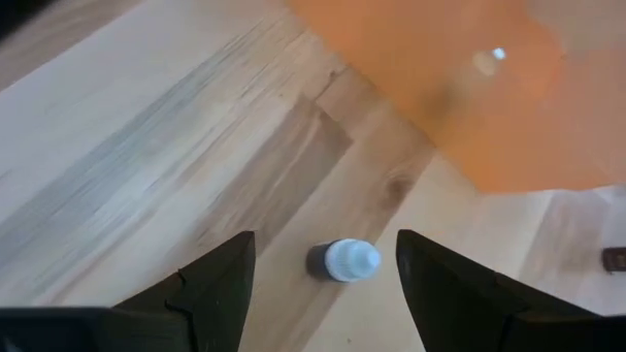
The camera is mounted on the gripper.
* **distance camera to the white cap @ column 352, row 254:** 5 inches
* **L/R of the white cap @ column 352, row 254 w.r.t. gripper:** right
